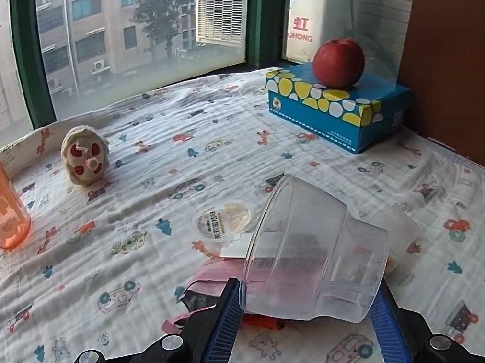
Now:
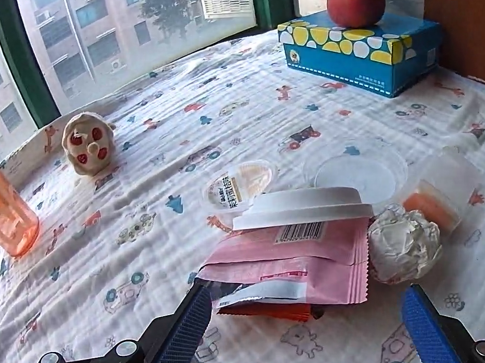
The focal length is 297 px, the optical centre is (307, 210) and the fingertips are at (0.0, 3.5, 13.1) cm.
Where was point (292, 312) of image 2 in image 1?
[263, 322]
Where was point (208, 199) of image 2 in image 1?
[197, 228]
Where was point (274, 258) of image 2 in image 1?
[251, 281]
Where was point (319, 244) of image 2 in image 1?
[287, 274]
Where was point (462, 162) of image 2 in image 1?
[405, 219]
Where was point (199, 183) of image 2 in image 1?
[186, 211]
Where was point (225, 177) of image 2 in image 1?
[212, 212]
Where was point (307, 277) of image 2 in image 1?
[276, 298]
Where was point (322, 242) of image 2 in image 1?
[289, 272]
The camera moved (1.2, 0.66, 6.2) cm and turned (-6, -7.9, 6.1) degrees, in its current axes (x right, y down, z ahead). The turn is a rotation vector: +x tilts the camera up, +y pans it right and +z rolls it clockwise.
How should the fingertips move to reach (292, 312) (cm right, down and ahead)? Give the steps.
In image 1: (263, 322)
Lens distortion: too large to triangulate
Depth by eye ≈ 16.0 cm
Right of the camera ≈ -0.9 cm
Down from the camera ≈ 5.7 cm
From the fingertips = (right, down, depth) - fingertips = (-0.9, 5.7, 16.0) - (0.0, 3.5, 13.1) = (-0.9, 2.2, 2.9) cm
Between the fingers? no
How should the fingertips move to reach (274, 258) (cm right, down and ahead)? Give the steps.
In image 1: (251, 281)
Lens distortion: small
Without the rotation = (251, 281) rotated by (6, 7.9, -6.1) degrees = (299, 251)
Disparity in x = 299 - 274 = 25 px
Pixels from centre = 299 - 307 = -8 px
Depth = (focal length * move right - pixels from centre * move ahead) / disparity = (297 * 1.2 - (-8) * 6.2) / 25 = (356.4 - (-49.6)) / 25 = 406 / 25 = 16.2 cm
Right of the camera = (x - centre x) * depth / focal length = (274 - 307) * 16.2 / 297 = -1.8 cm
Down from the camera = (y - centre y) * depth / focal length = (258 - 210) * 16.2 / 297 = 2.6 cm
From the fingertips = (right, down, depth) - fingertips = (-1.8, 2.6, 16.2) - (0.0, 3.5, 13.1) = (-1.8, -0.9, 3.1) cm
Between the fingers? no
